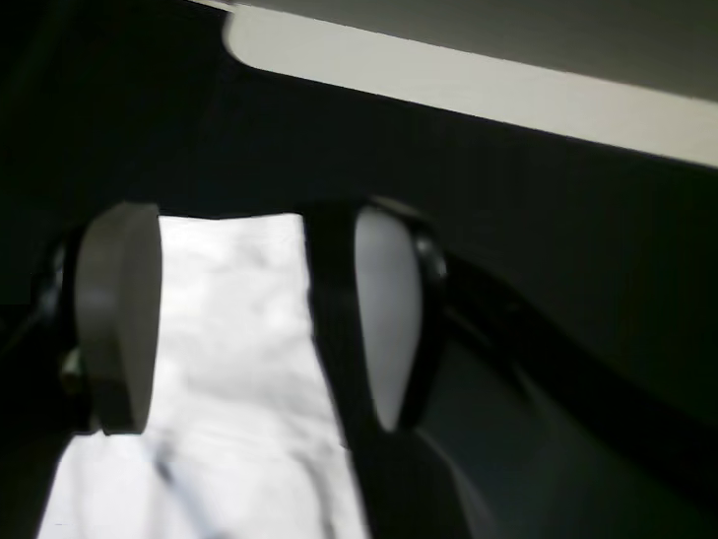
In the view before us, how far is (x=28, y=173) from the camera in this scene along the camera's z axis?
0.31m

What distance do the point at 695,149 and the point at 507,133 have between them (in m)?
0.14

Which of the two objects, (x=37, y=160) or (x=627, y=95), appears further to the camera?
(x=627, y=95)

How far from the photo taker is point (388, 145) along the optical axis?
0.38m

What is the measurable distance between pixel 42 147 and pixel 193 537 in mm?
255

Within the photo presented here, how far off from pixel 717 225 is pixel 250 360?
0.33 metres

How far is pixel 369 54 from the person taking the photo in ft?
1.32

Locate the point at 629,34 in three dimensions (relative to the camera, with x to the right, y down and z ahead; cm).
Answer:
(17.9, -15.9, 40.0)

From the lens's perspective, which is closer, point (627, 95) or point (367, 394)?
point (367, 394)

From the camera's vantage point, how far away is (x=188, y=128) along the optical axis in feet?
1.15

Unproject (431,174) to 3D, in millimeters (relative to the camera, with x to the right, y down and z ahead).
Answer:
(46, -64, 378)

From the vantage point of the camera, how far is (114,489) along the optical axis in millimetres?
268

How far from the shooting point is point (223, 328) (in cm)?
30.9

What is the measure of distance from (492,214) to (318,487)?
20.5cm

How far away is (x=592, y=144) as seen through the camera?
41.6 cm

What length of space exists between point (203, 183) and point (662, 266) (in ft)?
0.99

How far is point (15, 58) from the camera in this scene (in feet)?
1.11

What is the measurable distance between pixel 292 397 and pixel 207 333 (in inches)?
2.38

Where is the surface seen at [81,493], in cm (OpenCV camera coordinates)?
(-14.5, 11.8, 26.4)

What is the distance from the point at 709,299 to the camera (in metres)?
0.39
